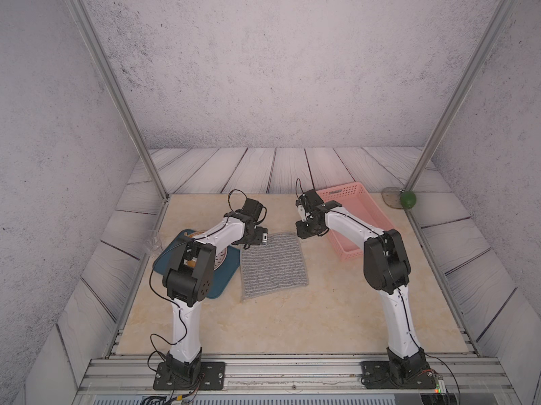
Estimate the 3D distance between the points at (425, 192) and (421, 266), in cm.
34.4
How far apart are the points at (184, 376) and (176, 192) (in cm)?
84.8
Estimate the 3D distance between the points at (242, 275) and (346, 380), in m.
0.465
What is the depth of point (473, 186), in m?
0.858
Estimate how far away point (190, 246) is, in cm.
58.2
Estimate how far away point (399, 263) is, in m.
0.603
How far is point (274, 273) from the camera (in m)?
0.964
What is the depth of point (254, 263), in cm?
99.3
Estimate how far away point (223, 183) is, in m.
1.226
